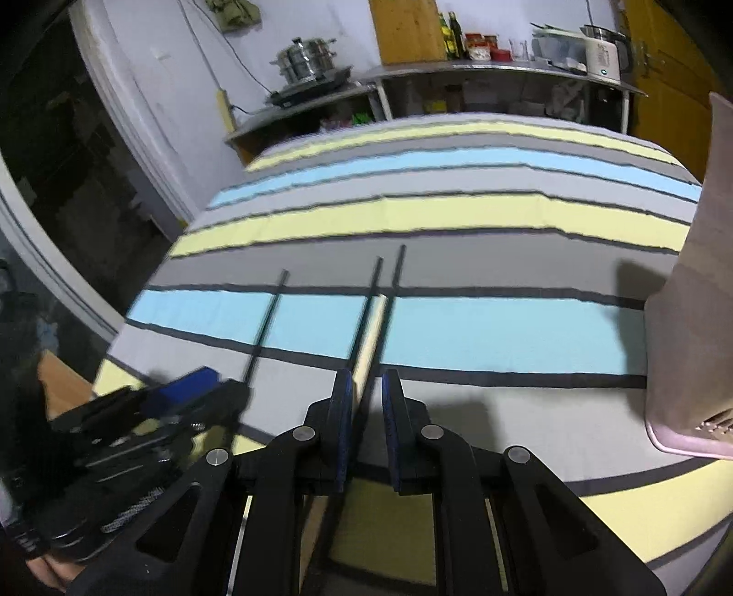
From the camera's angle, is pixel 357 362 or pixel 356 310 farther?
pixel 356 310

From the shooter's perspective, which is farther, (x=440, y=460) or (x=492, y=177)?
(x=492, y=177)

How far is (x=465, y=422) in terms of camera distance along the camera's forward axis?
0.112 meters

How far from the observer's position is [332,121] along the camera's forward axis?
1002mm

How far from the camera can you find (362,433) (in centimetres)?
12.3

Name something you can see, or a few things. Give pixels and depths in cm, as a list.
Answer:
- pale wooden chopstick [370,339]: 15.3 cm

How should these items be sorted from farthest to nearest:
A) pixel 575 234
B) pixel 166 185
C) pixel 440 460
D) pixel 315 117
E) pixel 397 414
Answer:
pixel 315 117 > pixel 166 185 > pixel 575 234 > pixel 397 414 > pixel 440 460

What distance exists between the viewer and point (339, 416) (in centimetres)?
8.8

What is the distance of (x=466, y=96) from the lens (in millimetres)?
968

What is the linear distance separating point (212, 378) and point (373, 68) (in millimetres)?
1498

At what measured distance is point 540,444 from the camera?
94 mm

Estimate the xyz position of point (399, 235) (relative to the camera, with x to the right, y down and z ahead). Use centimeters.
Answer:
(2.5, -5.1, 19.8)

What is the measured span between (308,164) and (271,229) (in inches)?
5.85

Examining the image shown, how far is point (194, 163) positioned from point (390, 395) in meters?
1.292

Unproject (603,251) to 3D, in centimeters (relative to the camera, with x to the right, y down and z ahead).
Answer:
(16.3, -3.8, 13.7)

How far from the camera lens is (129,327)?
0.811 feet

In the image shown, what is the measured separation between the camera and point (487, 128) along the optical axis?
288 millimetres

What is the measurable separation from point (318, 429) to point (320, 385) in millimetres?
64
